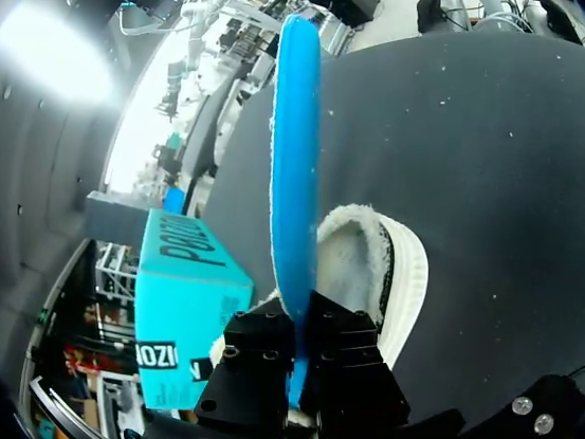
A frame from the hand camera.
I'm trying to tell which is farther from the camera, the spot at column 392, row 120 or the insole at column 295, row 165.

spot at column 392, row 120

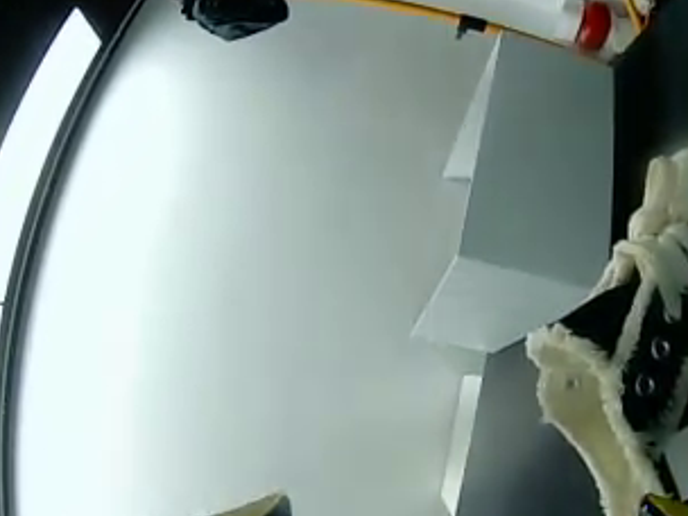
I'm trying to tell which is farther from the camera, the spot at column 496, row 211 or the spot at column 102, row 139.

spot at column 102, row 139

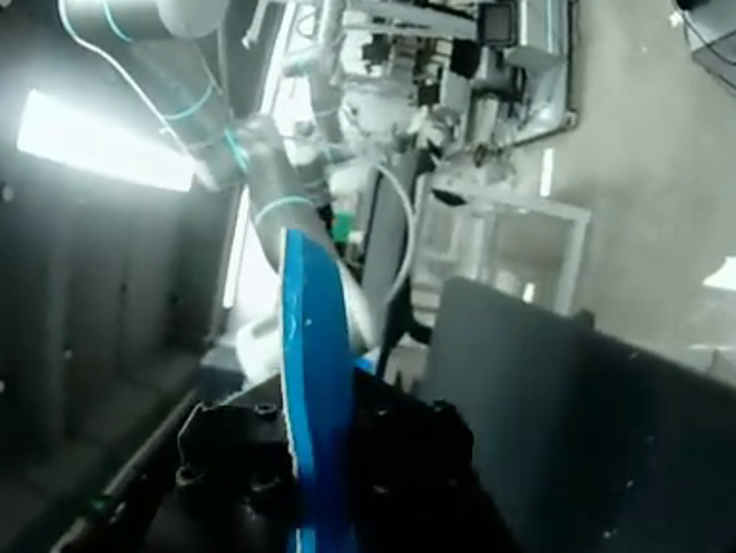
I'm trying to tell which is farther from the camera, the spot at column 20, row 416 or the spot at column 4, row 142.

spot at column 20, row 416

